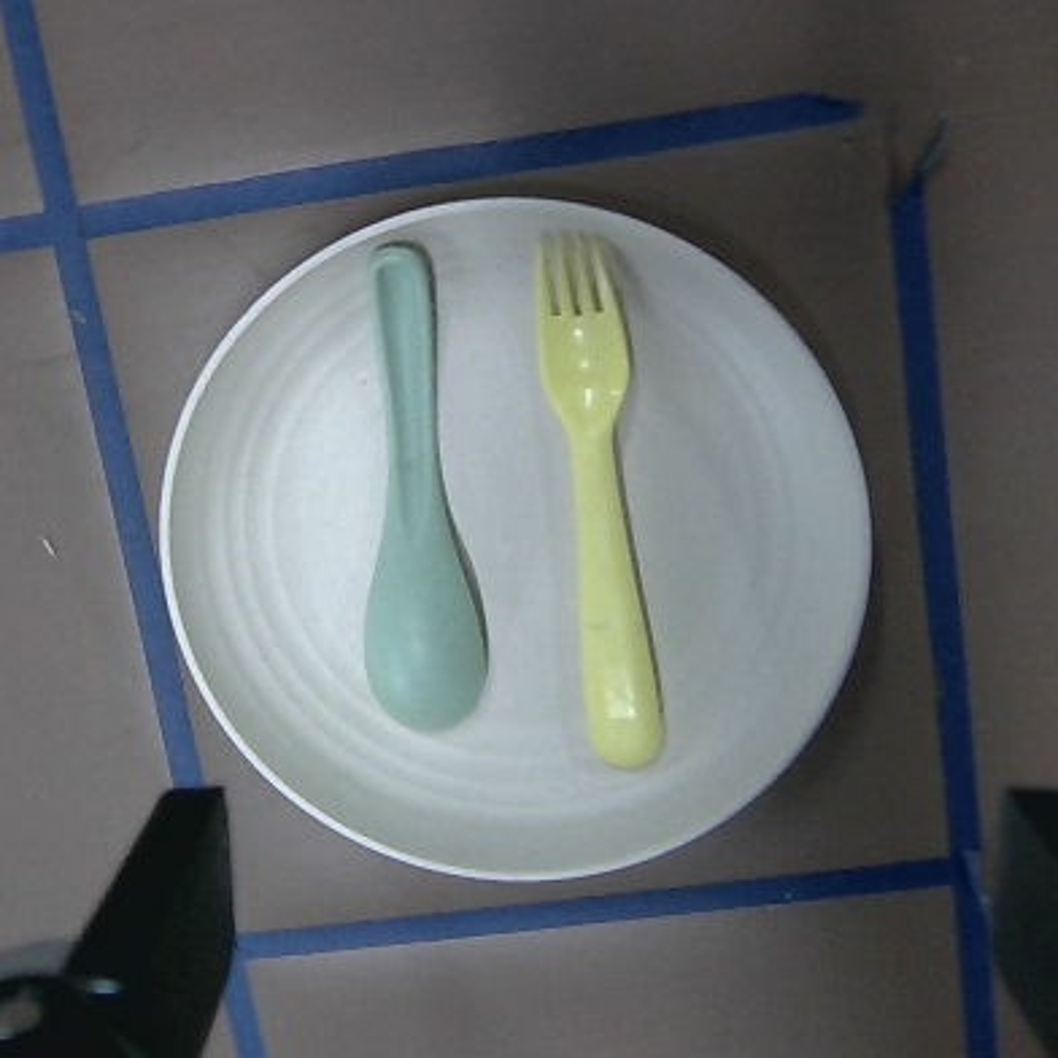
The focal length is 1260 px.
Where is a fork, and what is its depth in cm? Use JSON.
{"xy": [605, 549], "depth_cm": 37.4}
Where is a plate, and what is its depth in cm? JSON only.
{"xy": [757, 549], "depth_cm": 38.6}
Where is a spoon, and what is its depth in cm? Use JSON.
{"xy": [414, 549], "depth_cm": 38.2}
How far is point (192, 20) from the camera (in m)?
0.359
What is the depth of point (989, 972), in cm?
41.4
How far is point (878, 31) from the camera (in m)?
0.350
